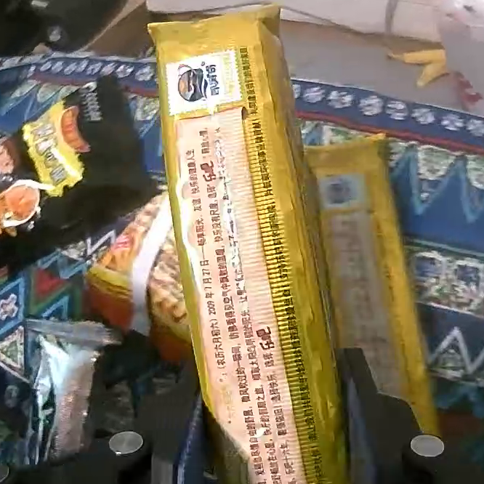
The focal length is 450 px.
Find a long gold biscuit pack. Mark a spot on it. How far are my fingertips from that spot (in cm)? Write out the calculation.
Where the fingertips would meet: pixel (281, 371), depth ≈ 12.9 cm
Long gold biscuit pack: pixel (253, 302), depth ≈ 9.4 cm
Forward = object depth − fingertip depth = 9.4 − 12.9 = -3.5 cm
Right of the fingertips ≈ -0.6 cm
Down from the fingertips ≈ -2.5 cm
Distance = √(forward² + right² + down²) = √((-3.5)² + (-0.6)² + (-2.5)²) = 4.3 cm
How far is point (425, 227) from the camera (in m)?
0.199
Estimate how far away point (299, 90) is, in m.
0.229
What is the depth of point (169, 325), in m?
0.168
